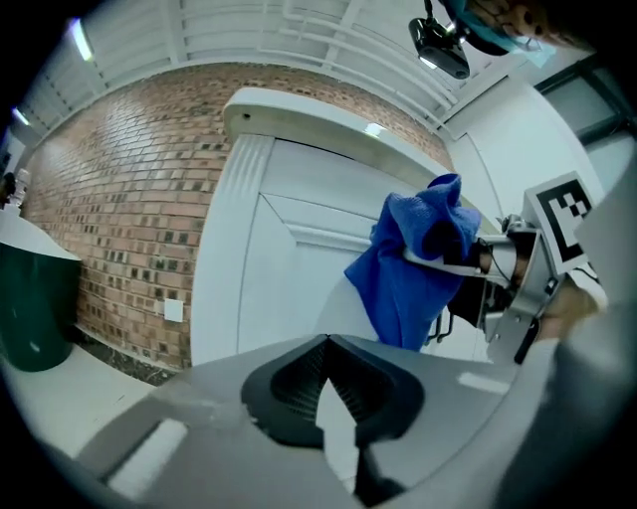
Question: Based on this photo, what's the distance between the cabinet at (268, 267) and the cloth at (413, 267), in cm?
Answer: 14.3 cm

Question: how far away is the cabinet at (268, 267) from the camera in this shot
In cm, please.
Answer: 14.7 cm

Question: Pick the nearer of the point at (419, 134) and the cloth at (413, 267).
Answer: the cloth at (413, 267)

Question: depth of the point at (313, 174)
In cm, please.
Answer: 17.7 cm

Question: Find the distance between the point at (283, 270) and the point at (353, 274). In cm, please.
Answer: 8.0 cm

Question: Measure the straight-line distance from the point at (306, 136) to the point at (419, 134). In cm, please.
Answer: 183.3 cm

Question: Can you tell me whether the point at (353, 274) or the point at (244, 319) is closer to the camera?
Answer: the point at (244, 319)

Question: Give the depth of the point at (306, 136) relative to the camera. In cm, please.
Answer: 16.5 cm

